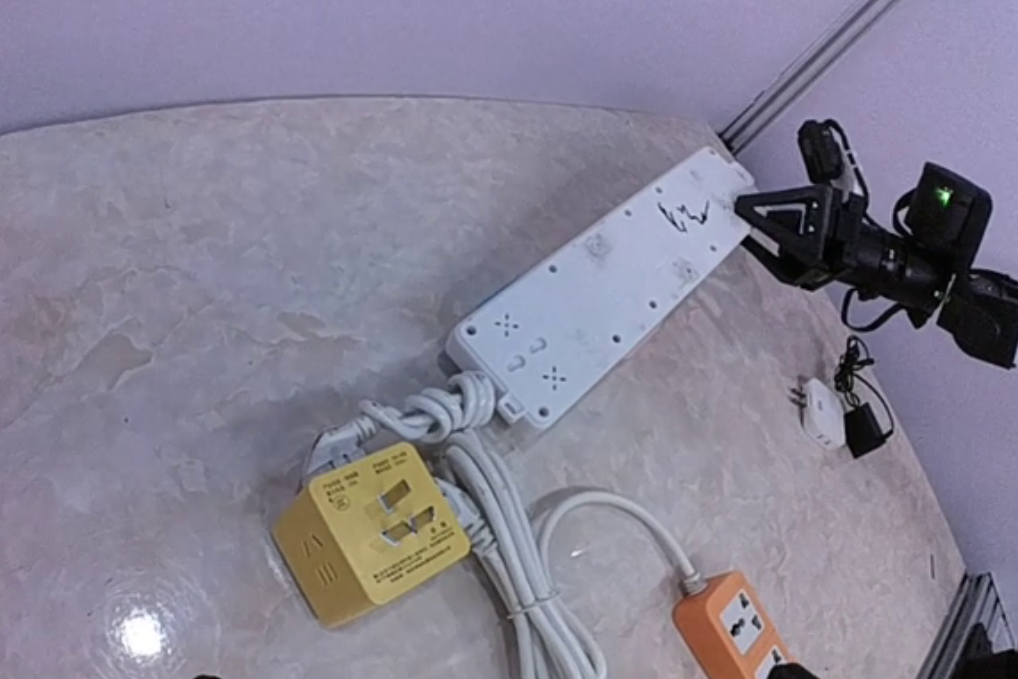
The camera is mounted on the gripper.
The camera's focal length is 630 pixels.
need width of the long white socket strip at 603,284
Use inches. A rough figure will do. Spell it out.
three inches
Compare the depth of the yellow cube socket and the orange power strip at 733,635. Which is farther?
the orange power strip
